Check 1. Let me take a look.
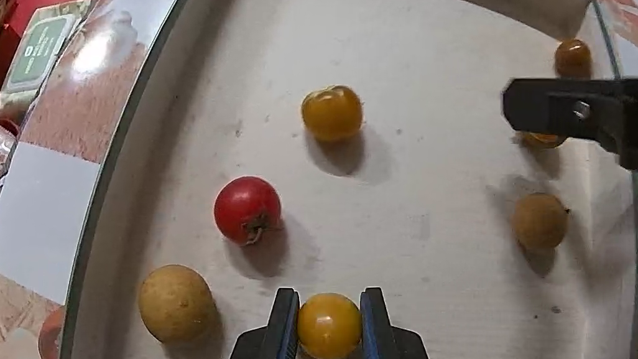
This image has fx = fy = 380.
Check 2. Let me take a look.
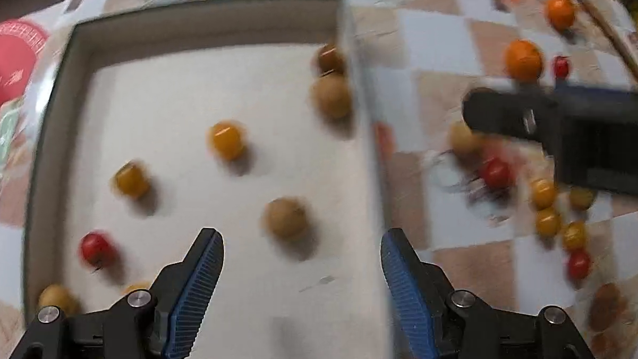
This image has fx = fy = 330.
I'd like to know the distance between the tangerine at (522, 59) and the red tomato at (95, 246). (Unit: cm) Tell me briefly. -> Straight line: 32.0cm.
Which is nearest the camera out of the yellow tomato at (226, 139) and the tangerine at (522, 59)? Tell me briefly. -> That's the yellow tomato.
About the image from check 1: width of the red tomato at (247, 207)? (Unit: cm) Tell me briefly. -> Something like 2.3cm.
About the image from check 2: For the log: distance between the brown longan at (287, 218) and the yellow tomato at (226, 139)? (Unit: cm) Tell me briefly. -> It's about 5.6cm.
